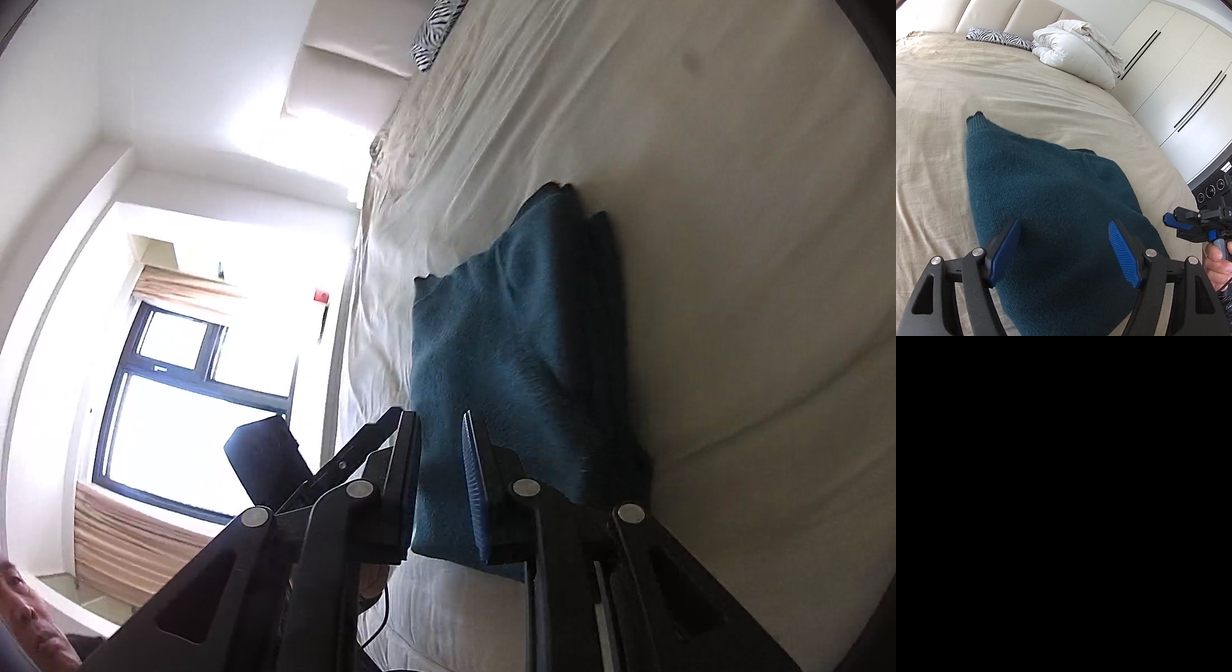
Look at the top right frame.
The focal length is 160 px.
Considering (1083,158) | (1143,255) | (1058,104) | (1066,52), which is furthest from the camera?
(1066,52)

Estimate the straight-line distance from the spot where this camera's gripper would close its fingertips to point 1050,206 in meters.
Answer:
0.028

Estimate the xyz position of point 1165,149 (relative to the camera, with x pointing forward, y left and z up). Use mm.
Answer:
(1459, -1095, 219)

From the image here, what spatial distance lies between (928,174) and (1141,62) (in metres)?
2.249

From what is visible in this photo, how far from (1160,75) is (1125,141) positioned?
1.600 meters

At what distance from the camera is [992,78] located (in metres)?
0.369

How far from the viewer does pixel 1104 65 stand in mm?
962

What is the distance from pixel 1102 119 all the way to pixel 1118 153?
0.615ft

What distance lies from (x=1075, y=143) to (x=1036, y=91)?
0.229 meters

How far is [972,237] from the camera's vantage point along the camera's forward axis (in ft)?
0.433

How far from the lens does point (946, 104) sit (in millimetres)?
211

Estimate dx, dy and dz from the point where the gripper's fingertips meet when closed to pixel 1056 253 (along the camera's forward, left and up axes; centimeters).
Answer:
(-0.2, 0.7, -3.3)

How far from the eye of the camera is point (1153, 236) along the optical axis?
0.209 m

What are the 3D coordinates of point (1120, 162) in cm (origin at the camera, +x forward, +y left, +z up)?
(39.0, -14.5, 1.5)

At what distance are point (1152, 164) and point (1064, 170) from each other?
0.460 m

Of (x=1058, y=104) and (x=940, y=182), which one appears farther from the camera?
(x=1058, y=104)

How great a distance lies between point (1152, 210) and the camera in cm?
32.2

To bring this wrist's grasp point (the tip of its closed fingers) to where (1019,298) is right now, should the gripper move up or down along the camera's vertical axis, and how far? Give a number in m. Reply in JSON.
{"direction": "down", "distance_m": 0.055}

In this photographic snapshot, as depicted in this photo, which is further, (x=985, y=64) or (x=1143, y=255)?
(x=985, y=64)

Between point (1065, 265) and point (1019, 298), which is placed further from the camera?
point (1065, 265)

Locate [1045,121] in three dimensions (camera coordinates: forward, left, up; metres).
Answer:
(0.330, 0.040, 0.101)

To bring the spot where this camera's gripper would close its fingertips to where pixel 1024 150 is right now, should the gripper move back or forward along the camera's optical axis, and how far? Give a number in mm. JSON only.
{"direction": "forward", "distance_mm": 72}

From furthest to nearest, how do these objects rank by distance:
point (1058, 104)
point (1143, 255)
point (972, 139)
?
point (1058, 104)
point (972, 139)
point (1143, 255)

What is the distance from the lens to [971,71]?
0.345m

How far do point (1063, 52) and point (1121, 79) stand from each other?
134.5 cm

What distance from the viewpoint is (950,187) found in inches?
5.73

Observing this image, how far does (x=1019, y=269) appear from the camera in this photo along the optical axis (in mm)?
103
